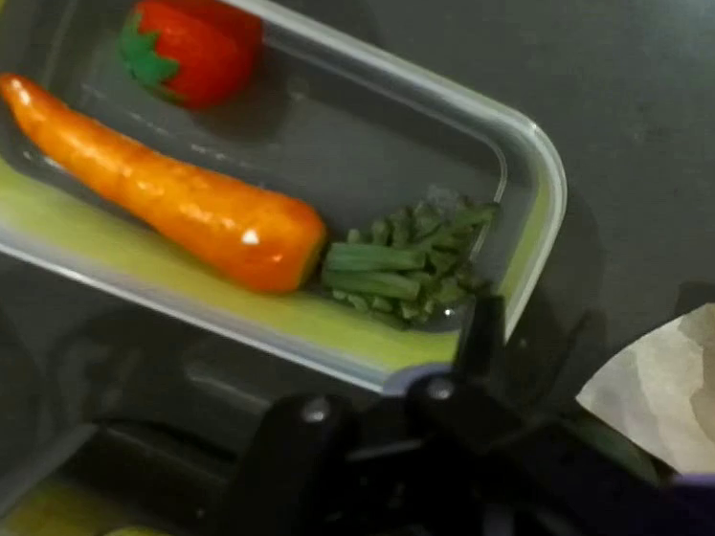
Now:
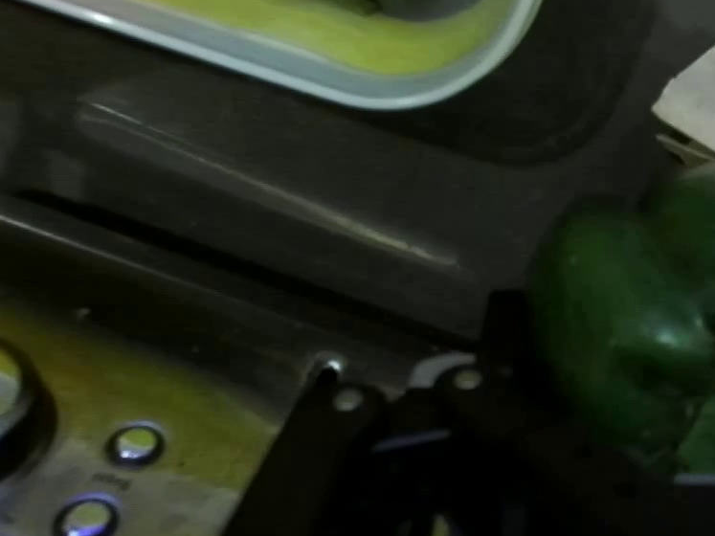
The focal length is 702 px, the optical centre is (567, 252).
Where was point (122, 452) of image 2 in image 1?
out of view
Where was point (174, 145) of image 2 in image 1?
[259, 398]
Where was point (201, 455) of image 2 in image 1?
out of view
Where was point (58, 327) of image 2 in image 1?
[185, 526]
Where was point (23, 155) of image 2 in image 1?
[154, 400]
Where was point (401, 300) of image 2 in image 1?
hidden
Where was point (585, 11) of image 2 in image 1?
[537, 327]
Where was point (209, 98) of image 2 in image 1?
[289, 369]
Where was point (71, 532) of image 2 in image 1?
out of view
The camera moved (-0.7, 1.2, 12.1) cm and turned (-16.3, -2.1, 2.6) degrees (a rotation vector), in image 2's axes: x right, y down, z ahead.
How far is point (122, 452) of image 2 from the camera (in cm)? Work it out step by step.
In image 1: out of view, so can't triangulate
Depth by eye ≈ 15.6 cm
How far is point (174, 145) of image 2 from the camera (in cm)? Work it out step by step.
In image 1: (259, 398)
Lens distortion: small
With the camera's turn undone = (259, 398) rotated by (16.3, 2.1, -2.6) degrees = (297, 208)
Disparity in x = 297 − 174 = 123 px
Pixels from centre = 297 − 567 = -270 px
Depth = (focal length × move right − pixels from centre × move ahead) / disparity = (702 × (-0.7) − (-270) × 12.1) / 123 = (-491.4 − (-3267)) / 123 = 2775.6 / 123 = 22.6 cm
